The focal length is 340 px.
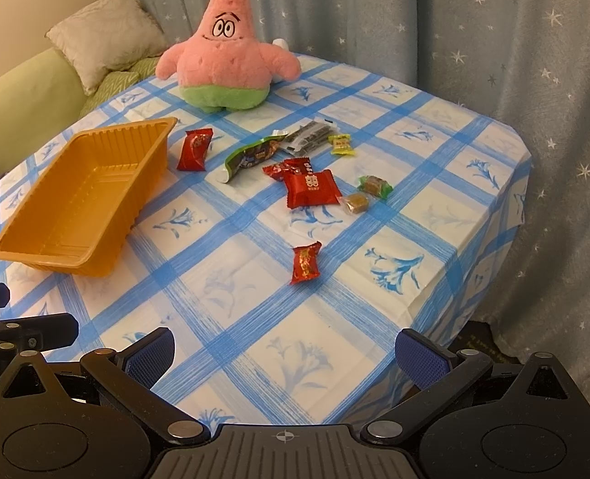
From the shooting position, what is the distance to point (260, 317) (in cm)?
30.9

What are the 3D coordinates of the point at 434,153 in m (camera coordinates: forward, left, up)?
(0.440, -0.196, 0.121)

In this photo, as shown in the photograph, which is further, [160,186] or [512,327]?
[512,327]

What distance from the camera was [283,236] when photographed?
0.367 meters

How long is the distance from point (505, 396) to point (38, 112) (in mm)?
1636

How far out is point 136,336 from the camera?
30.4 cm

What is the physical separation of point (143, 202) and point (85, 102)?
1.138 m

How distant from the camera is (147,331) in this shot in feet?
1.007

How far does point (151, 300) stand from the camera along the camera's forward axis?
1.088 ft

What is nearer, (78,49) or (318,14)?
(318,14)

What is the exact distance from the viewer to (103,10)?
104.6 cm

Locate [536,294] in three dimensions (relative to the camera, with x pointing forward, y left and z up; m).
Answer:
(0.712, -0.629, -0.136)

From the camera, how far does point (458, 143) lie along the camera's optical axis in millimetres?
453

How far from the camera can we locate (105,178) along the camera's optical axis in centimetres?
48.7

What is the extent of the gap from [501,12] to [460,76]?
177 mm

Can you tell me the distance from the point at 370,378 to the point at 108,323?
269mm

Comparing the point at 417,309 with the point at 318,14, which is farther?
the point at 318,14

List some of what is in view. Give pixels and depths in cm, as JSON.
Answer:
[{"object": "empty orange plastic tray", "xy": [35, 230], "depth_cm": 39.3}, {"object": "dark packet", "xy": [308, 139], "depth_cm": 44.4}, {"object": "large red packet", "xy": [312, 188], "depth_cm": 37.5}, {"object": "pink starfish plush", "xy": [228, 53], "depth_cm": 46.5}, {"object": "green packet", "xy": [251, 158], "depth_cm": 43.5}, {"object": "lone red candy", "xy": [306, 263], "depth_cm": 32.1}]
